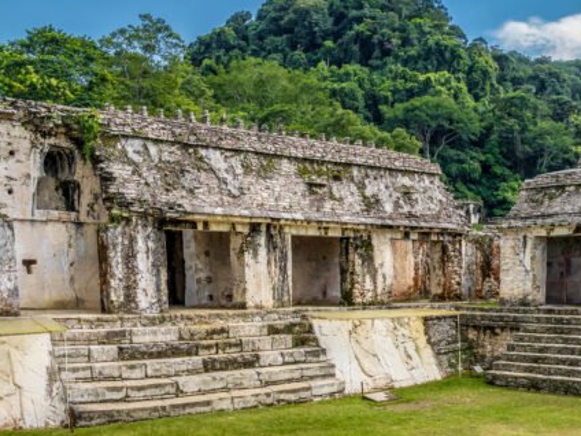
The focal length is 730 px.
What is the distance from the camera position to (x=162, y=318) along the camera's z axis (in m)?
13.3

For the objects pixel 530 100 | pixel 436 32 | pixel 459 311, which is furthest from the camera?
pixel 436 32

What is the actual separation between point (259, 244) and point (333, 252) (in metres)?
5.09

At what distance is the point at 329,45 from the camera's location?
185 feet

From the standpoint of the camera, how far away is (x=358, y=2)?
5834cm

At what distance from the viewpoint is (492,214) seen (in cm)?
4460

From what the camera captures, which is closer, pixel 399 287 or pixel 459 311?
pixel 459 311

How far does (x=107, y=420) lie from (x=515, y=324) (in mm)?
8176

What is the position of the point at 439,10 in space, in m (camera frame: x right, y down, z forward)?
(14.55, -20.10, 70.92)

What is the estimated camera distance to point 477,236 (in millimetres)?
20859

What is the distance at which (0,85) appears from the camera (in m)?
30.3

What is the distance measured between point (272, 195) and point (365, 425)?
7.90 meters

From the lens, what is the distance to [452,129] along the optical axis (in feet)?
154

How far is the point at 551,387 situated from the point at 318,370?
408cm

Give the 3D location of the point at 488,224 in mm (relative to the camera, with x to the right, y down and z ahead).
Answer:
(5635, 151, 20194)

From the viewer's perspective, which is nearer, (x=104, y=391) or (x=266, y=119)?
(x=104, y=391)

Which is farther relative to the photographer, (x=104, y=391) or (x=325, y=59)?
(x=325, y=59)

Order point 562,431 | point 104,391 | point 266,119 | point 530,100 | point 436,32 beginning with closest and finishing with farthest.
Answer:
point 562,431 < point 104,391 < point 266,119 < point 530,100 < point 436,32

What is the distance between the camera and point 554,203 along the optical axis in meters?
16.5

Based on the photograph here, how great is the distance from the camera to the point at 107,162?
15643 mm

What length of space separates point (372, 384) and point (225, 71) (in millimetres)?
35903

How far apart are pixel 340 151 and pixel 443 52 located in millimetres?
38855

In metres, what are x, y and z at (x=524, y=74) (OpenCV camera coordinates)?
(20.26, -12.49, 61.86)
